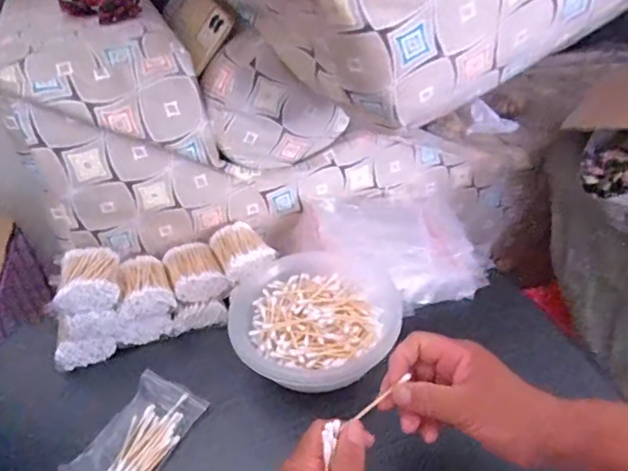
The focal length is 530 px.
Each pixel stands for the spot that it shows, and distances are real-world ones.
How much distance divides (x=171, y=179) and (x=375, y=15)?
28.4 centimetres

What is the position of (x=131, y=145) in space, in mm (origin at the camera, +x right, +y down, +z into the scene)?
(-188, -93, 543)

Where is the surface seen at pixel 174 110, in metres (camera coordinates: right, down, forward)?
(-0.139, -0.125, 0.521)

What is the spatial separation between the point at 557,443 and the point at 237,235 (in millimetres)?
388

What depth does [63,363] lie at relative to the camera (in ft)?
1.798

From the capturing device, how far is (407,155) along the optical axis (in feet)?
2.290

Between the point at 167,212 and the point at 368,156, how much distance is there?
259 mm

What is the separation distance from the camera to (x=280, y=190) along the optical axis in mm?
641

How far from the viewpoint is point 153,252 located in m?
0.618

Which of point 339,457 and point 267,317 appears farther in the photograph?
point 267,317

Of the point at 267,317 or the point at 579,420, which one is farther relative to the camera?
the point at 267,317

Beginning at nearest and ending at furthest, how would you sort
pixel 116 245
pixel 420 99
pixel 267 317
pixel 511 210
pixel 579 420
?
pixel 579 420, pixel 420 99, pixel 267 317, pixel 116 245, pixel 511 210

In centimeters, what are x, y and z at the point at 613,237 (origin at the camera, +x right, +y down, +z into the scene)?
(37.3, 0.3, 65.6)

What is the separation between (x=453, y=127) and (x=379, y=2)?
399 millimetres

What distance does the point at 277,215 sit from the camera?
2.152 ft

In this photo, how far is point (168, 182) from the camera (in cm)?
57.4

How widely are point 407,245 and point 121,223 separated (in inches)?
12.99

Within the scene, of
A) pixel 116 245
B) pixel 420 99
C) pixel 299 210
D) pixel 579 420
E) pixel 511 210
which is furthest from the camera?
pixel 511 210

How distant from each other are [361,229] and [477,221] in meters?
0.281

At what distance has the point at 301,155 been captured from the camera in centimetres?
62.9

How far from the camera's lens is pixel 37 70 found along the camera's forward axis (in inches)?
18.61

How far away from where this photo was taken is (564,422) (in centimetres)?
37.2

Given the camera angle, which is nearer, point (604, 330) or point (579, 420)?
point (579, 420)
